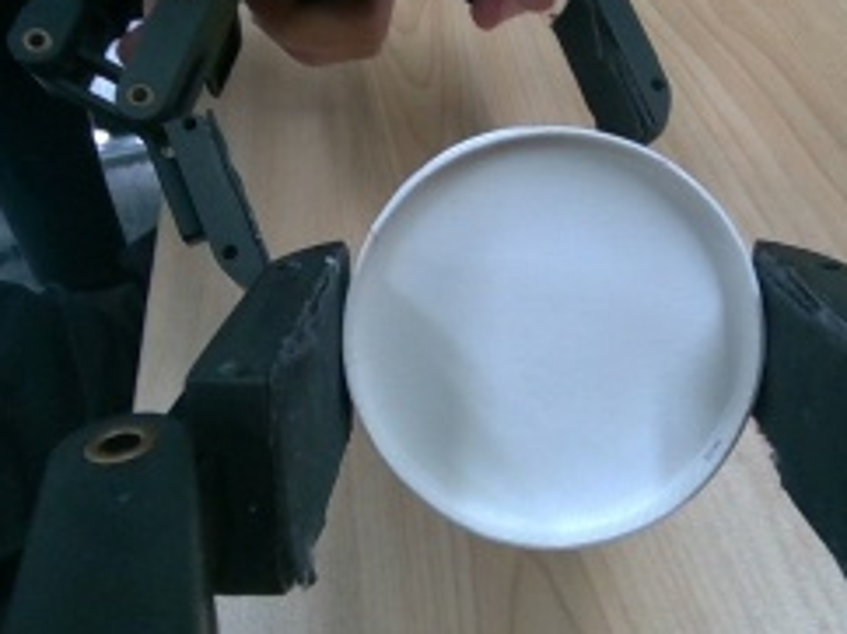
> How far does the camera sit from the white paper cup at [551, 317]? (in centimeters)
around 9.3 cm
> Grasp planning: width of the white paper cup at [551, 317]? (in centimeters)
around 5.1 cm
